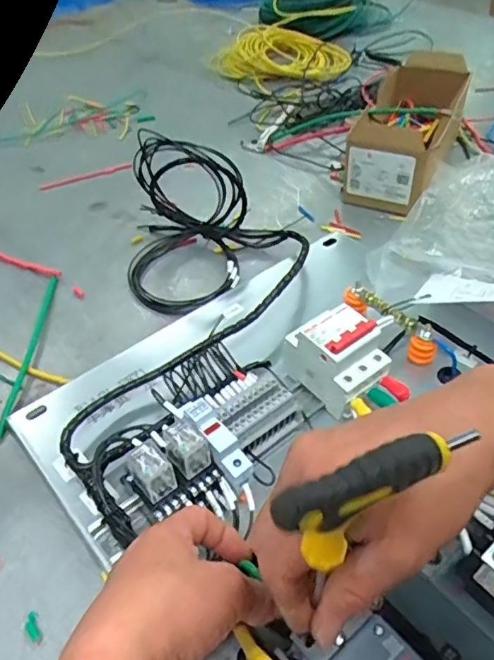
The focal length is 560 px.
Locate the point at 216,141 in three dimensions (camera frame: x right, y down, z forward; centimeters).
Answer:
(-4.5, -27.9, 83.8)

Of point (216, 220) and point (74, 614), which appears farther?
point (216, 220)

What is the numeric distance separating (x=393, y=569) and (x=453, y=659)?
9.6 centimetres

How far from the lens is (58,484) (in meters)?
0.448

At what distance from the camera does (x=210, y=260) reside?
2.176 ft

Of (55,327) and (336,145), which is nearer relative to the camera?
(55,327)

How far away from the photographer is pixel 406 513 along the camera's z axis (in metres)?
0.251

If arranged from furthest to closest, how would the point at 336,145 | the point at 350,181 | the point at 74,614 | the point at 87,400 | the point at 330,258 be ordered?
1. the point at 336,145
2. the point at 350,181
3. the point at 330,258
4. the point at 87,400
5. the point at 74,614

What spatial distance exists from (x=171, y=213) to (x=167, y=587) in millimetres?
488

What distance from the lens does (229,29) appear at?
114.4cm

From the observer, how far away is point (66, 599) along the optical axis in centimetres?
39.9

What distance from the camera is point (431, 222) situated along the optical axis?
1.924 feet

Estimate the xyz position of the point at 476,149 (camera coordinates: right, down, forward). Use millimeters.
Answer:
(319, -250, 793)

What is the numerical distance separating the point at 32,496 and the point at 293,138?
2.040 ft

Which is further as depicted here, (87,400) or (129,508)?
(87,400)

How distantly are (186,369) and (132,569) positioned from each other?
9.11 inches

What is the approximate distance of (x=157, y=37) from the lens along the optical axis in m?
1.194

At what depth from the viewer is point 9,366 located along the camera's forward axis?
0.553 m

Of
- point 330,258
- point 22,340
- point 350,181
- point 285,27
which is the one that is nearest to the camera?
point 22,340

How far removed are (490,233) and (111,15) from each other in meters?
0.967

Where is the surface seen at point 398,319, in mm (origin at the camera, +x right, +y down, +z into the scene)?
(143, -10, 531)

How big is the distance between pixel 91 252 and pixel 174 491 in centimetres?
36.9

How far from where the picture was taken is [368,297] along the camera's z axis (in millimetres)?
546
